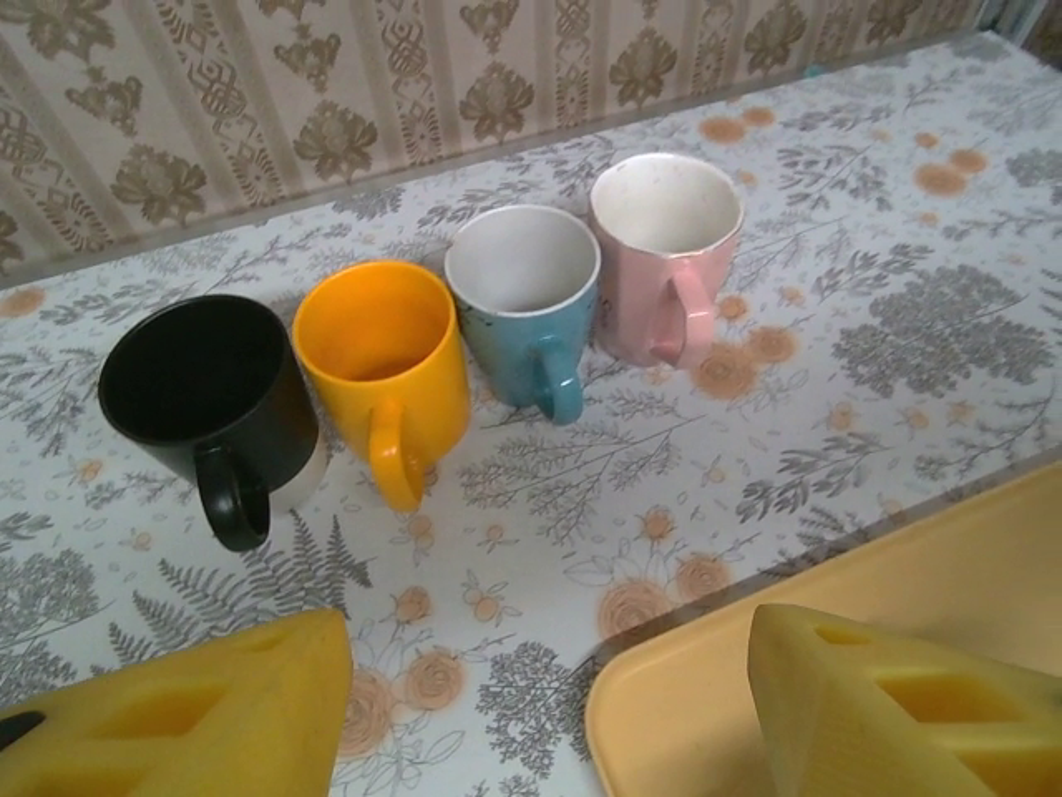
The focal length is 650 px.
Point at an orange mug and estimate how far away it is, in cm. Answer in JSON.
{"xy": [377, 341], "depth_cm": 36.7}
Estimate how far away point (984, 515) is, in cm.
35.3
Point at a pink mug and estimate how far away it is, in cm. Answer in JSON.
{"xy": [666, 211], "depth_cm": 37.9}
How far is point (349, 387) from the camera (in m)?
0.299
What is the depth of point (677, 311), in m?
0.339
